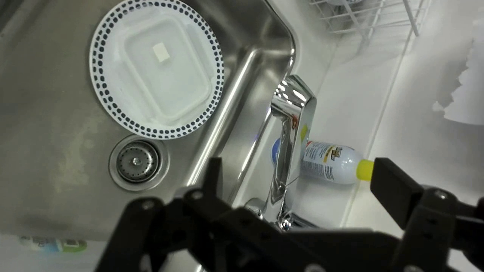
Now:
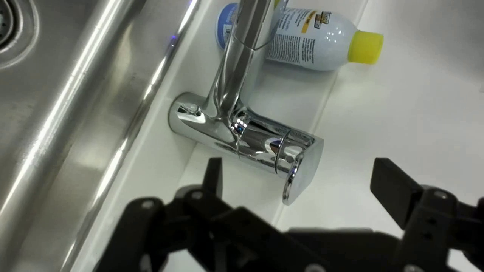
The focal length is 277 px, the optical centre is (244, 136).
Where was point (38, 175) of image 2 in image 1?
hidden
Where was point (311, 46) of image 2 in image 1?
[330, 171]
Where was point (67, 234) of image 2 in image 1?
out of view
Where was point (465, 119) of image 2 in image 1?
hidden
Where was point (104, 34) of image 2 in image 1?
[203, 163]
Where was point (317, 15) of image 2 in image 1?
[332, 150]
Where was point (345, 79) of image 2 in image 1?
[365, 187]
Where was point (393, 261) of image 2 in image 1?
on the gripper
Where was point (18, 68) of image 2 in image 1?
[158, 188]
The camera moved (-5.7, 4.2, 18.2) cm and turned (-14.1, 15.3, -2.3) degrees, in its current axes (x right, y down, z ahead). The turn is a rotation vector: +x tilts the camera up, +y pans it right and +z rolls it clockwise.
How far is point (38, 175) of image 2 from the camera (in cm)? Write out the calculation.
In image 1: hidden, so can't triangulate
Depth by eye ≈ 34.3 cm
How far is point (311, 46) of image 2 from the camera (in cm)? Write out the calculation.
In image 1: (330, 171)
Lens distortion: small
Corrected for the turn = (330, 171) rotated by (14.1, -15.3, 2.3) degrees = (253, 104)
Shift in x = 253 - 311 = -58 px
Pixels from centre = 253 - 244 = 9 px
Depth = (focal length × move right - pixels from centre × move ahead) / shift = (277 × (-5.7) - 9 × 18.2) / (-58) = (-1578.9 - 163.8) / (-58) = -1742.7 / (-58) = 30.0 cm
